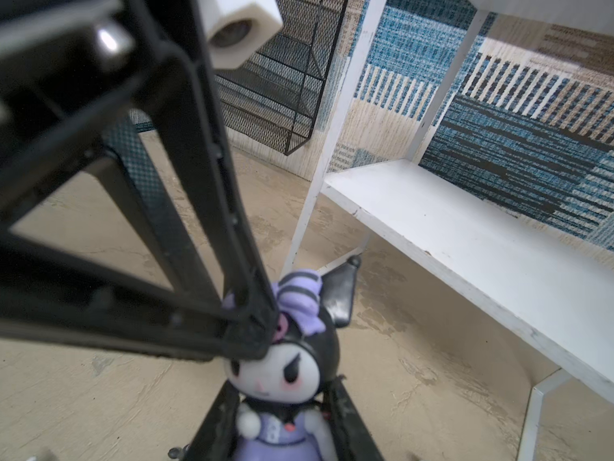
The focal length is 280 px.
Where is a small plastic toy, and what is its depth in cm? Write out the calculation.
Position in the image: (283, 454)
Edges: (229, 378), (333, 378)
Size in the image = 333 − 229 = 104 px
True size ≈ 2.8 cm
Distance from the camera = focal length × true size ÷ size in the image = 280 × 2.8 ÷ 104 = 7.5 cm
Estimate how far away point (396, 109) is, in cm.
55.5
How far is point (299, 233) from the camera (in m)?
0.297
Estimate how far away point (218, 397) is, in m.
0.083
